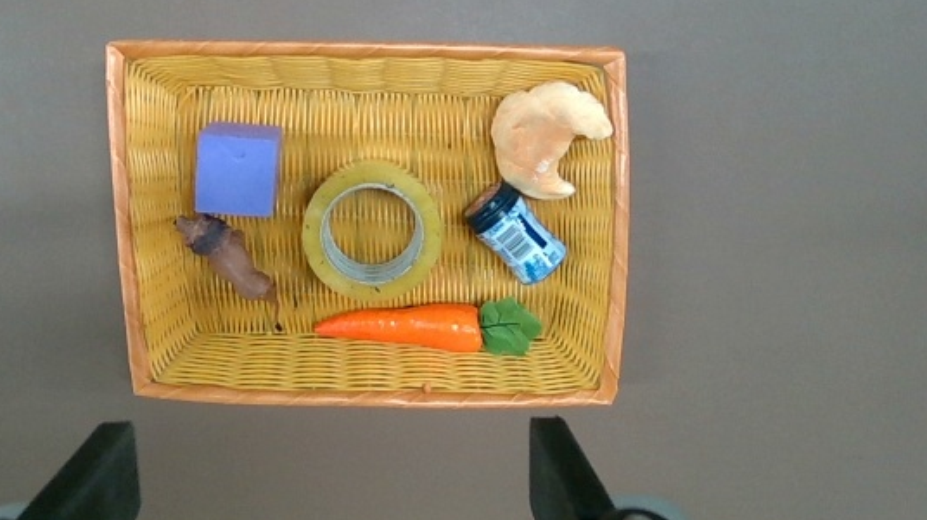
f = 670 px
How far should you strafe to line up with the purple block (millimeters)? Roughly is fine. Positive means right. -92
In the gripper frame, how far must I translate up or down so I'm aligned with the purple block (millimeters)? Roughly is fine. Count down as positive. -42
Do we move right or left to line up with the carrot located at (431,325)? right
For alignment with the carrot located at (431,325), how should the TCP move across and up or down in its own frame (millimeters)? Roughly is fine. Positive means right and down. [58, 104]
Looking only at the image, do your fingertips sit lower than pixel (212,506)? no
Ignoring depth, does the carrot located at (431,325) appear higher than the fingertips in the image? yes
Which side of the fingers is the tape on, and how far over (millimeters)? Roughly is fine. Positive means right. 6
